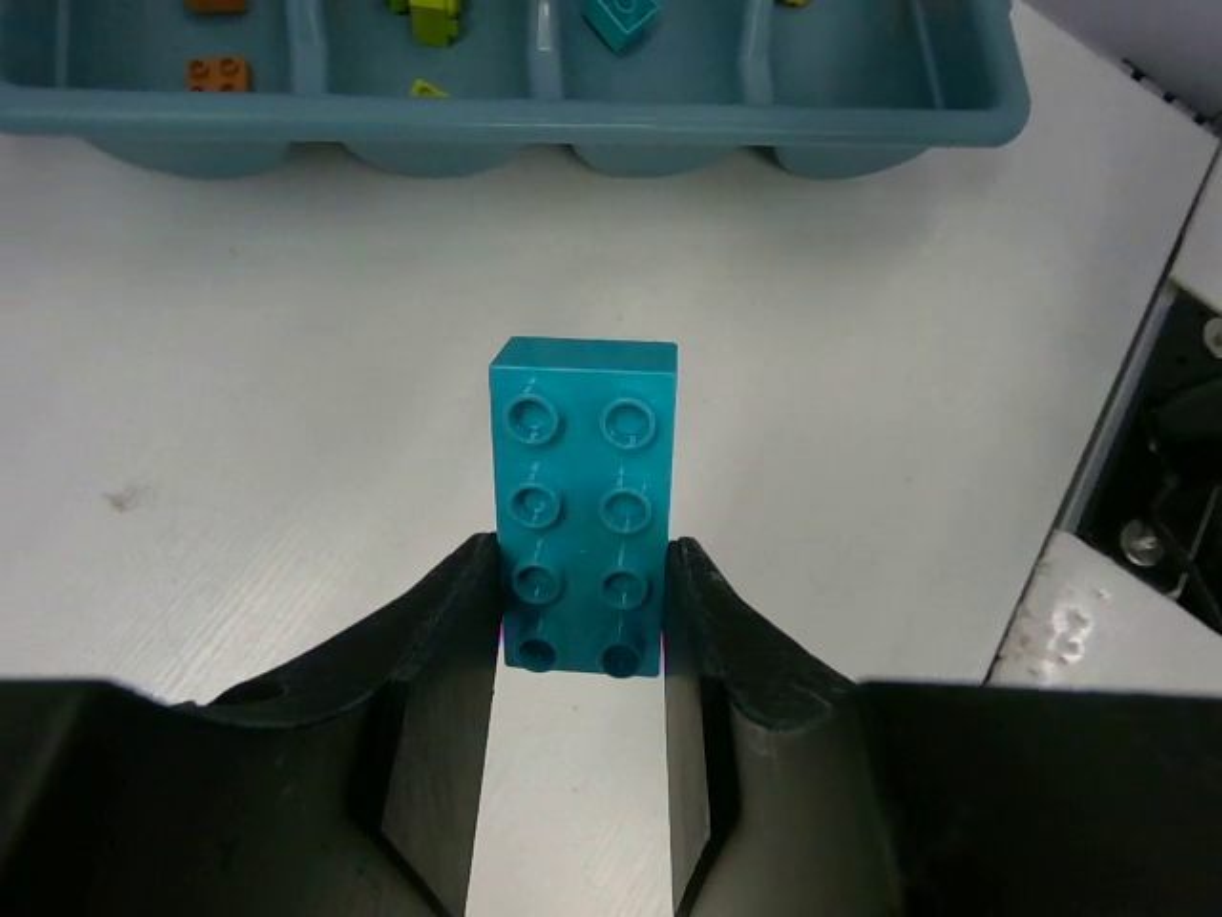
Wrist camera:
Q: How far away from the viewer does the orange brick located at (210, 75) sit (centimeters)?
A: Somewhere near 40 cm.
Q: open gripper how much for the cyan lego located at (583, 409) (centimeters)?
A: That'd be about 3 cm.
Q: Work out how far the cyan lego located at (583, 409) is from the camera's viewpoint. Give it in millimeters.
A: Depth: 121 mm.
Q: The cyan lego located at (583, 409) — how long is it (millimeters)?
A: 62 mm or so.
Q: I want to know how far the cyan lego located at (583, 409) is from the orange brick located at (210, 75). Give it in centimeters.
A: I'd say 40 cm.
